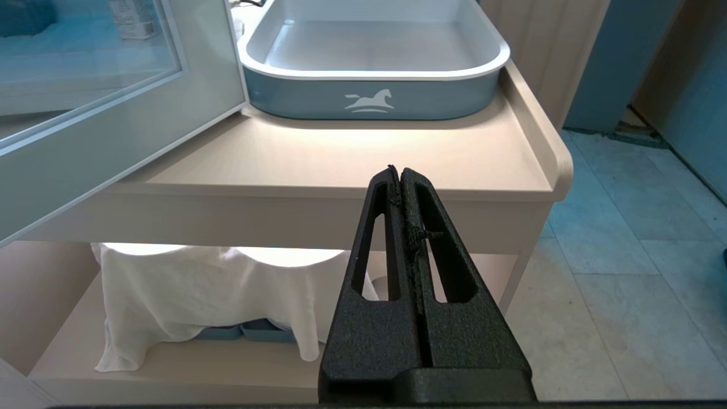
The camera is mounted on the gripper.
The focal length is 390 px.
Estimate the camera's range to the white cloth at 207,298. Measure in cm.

69.3 cm

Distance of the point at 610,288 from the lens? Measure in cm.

130.8 cm

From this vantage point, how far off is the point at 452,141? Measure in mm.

434 mm

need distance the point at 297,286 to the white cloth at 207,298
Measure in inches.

7.3 in

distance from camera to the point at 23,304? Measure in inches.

28.6 in

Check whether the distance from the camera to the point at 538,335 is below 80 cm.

no

